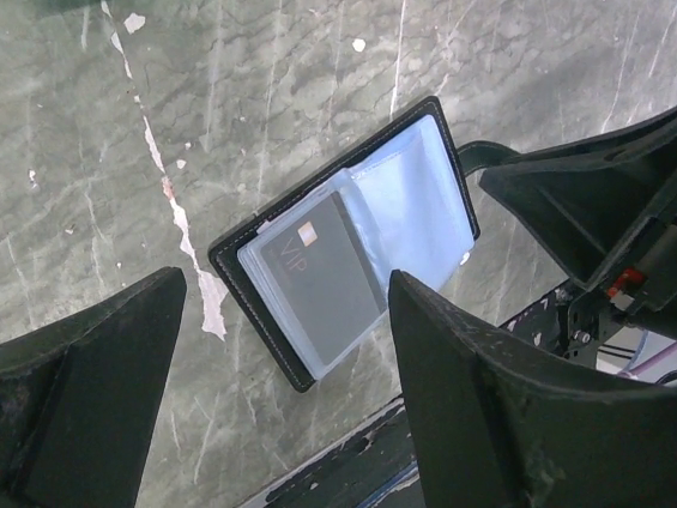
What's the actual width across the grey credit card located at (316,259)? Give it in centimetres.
around 5.1 centimetres
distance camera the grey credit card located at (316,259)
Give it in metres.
around 0.245 metres
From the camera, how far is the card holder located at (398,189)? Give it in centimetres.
around 26.3 centimetres
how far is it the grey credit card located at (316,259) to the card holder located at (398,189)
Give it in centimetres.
around 6.2 centimetres
